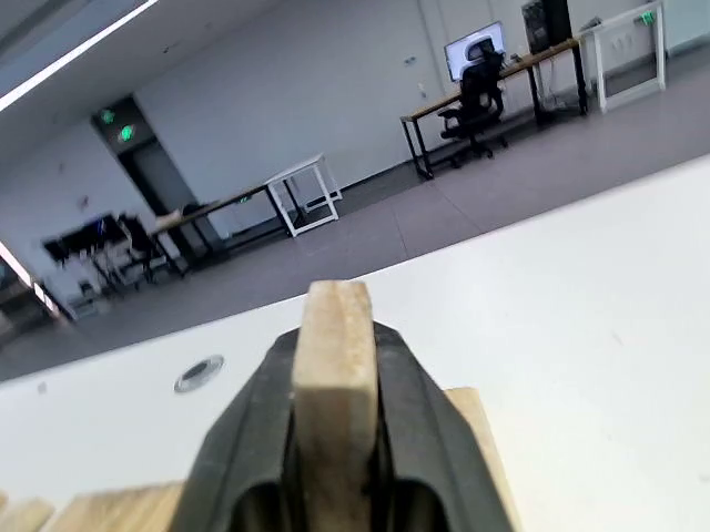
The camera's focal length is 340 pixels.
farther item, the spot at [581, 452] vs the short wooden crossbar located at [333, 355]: spot at [581, 452]
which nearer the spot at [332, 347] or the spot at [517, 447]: spot at [332, 347]
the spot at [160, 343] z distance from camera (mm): 471
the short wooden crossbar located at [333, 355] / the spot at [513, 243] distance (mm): 310
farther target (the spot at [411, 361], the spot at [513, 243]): spot at [513, 243]
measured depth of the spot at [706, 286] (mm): 200
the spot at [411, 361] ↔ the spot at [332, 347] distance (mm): 17
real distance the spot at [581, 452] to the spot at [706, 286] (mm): 141
